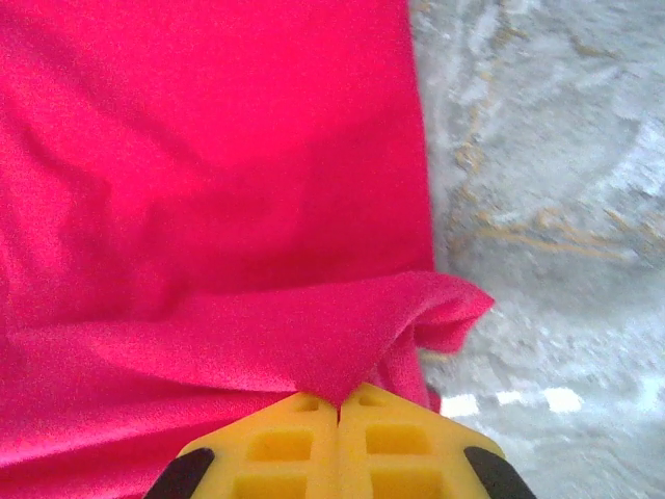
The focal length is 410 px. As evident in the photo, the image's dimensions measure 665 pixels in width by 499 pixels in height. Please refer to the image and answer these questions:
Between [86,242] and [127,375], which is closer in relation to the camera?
[127,375]

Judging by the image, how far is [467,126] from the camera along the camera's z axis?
0.520 feet

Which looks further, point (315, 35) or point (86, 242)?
point (86, 242)

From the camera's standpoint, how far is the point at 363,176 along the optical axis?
16.8 centimetres

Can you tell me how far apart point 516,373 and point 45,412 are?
0.658 feet

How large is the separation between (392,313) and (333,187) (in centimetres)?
6.9

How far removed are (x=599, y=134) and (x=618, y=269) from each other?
0.052m

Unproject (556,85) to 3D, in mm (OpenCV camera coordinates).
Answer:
(83, -61, 150)

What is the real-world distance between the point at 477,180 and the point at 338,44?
78 millimetres

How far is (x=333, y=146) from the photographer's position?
0.169 m

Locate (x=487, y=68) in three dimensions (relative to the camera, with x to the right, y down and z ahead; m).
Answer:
(0.059, -0.069, 0.153)

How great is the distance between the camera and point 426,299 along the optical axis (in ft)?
0.429

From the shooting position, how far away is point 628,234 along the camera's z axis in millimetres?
153

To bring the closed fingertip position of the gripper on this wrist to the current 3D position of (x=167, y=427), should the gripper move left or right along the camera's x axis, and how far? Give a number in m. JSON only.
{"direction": "left", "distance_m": 0.066}

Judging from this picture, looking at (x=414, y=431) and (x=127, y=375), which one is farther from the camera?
(x=127, y=375)

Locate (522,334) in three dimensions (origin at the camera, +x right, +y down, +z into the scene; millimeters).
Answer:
(78, 35, 168)

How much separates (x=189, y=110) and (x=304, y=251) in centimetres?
8.0

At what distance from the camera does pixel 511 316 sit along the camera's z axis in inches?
6.60

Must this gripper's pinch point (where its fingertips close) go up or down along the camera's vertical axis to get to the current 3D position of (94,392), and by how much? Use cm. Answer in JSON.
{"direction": "down", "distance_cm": 2.5}

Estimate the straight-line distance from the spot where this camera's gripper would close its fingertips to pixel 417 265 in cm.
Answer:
8.7

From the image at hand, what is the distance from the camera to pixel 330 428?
0.229ft

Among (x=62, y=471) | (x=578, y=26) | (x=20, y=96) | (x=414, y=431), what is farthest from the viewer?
(x=20, y=96)

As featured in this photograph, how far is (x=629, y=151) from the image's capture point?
0.487 ft

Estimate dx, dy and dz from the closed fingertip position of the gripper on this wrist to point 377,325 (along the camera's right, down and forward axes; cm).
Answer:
(1.1, -1.4, 2.2)

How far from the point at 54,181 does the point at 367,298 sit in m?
0.159

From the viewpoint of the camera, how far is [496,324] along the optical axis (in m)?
0.170

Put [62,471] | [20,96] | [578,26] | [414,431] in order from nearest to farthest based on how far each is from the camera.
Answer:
1. [414,431]
2. [578,26]
3. [62,471]
4. [20,96]
